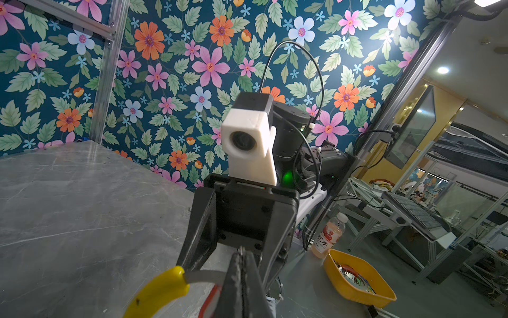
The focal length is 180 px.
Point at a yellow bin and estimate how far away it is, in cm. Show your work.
Pixel: (383, 297)
Edge pixels: (324, 268), (394, 292)
Size in pixels = sqrt((394 - 324)^2 + (292 - 268)^2) = 74 px
Physical size: about 25.9 cm
Distance from the camera = focal length * physical size / size in pixels = 180 * 25.9 / 74 = 63.0 cm
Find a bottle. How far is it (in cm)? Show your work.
Pixel: (334, 229)
Edge pixels: (314, 254), (345, 215)
Size in pixels = sqrt((345 - 314)^2 + (254 - 215)^2) = 50 px
Physical size: about 19.9 cm
Distance from the camera = focal length * physical size / size in pixels = 180 * 19.9 / 50 = 71.6 cm
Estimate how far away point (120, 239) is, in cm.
44.7
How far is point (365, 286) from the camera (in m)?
0.706
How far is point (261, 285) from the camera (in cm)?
7.0
